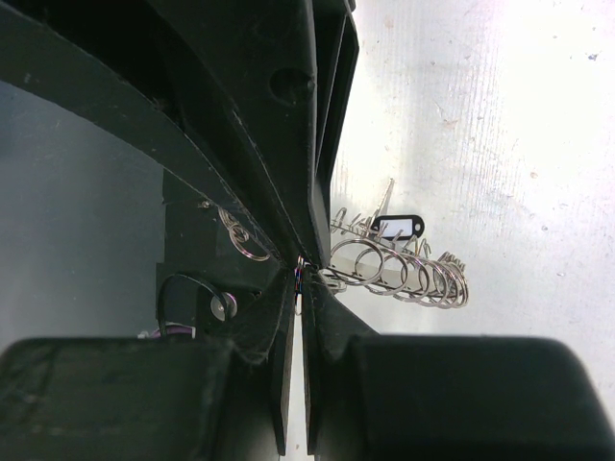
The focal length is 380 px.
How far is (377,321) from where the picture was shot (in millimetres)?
346

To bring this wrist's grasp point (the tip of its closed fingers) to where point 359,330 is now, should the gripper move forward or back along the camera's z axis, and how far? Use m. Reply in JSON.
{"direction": "back", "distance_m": 0.065}

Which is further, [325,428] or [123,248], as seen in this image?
[123,248]

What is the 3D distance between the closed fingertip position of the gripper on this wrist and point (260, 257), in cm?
22.8

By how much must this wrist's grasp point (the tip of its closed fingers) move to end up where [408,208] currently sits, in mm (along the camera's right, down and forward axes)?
(93, -36, 181)

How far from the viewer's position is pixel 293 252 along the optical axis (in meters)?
0.133

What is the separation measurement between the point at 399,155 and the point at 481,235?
0.097 meters

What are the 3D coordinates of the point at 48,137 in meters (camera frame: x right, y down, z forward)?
(-0.316, -0.112, 0.460)

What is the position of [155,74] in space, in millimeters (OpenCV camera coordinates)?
(-29, -30, 72)

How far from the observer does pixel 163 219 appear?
1.359ft

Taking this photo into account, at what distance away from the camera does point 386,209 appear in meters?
0.336

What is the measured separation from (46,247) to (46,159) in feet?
0.360

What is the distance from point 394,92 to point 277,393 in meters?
0.306

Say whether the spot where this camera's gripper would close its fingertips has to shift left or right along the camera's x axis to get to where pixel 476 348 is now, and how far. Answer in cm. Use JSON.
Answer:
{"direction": "right", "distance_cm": 1.8}

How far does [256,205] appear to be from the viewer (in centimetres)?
11.0

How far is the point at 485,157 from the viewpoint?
1.008 ft

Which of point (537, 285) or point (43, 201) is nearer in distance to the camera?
point (537, 285)

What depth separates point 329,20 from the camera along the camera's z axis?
101 millimetres

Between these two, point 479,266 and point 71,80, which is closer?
point 71,80

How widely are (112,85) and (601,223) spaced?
34.0cm

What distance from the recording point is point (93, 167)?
0.441 metres

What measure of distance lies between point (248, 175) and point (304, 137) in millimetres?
25

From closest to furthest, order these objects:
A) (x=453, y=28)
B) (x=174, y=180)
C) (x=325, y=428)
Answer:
(x=325, y=428) → (x=453, y=28) → (x=174, y=180)

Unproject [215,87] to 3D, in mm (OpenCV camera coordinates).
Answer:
(-19, -30, 81)

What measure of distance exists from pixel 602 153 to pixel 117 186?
0.464m

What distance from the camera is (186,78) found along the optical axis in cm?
7.8

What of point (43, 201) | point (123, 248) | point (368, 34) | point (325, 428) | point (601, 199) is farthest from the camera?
point (43, 201)
